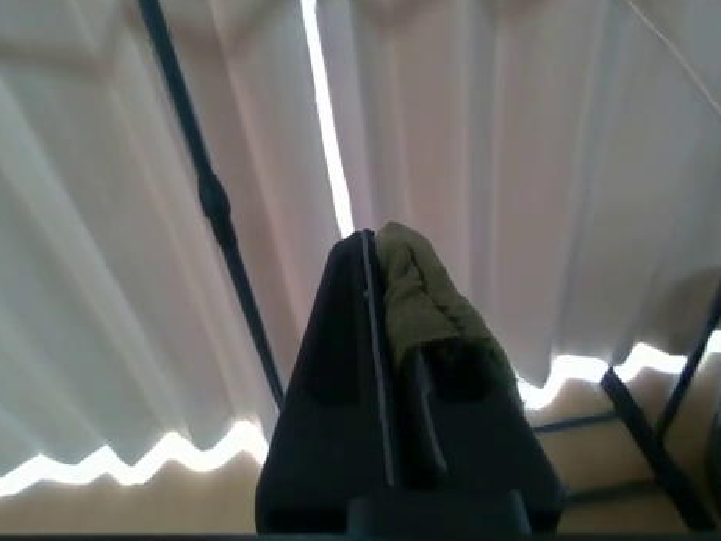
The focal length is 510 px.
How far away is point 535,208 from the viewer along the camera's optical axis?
0.93m

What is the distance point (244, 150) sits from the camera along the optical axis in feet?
2.62

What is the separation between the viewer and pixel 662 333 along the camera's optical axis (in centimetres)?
124.2

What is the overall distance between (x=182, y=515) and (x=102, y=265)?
2.194 ft

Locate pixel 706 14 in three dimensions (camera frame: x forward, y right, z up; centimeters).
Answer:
(75.3, 49.9, 37.0)

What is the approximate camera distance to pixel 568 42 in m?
0.74

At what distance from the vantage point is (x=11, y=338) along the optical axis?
936mm

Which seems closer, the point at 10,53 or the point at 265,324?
the point at 10,53

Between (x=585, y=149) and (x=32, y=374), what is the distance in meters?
1.13

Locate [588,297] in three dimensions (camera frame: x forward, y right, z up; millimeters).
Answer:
(1129, 494, -59)

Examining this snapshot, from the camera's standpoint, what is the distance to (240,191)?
2.735ft

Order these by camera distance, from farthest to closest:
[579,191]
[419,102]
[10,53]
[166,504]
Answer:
1. [166,504]
2. [579,191]
3. [419,102]
4. [10,53]

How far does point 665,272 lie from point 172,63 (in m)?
1.04

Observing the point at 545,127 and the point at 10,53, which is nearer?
the point at 10,53

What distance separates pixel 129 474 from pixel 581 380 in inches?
45.35

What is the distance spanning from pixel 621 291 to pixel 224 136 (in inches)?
34.70

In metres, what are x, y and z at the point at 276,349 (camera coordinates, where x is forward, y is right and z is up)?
(1.076, -0.180, -0.166)

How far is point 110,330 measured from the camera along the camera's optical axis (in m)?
1.00

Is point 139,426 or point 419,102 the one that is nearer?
point 419,102

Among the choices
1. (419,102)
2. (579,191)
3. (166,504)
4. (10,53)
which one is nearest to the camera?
(10,53)

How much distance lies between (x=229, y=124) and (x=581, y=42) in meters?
0.52

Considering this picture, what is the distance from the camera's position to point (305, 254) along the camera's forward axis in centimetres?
93.0

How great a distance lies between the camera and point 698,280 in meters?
1.13
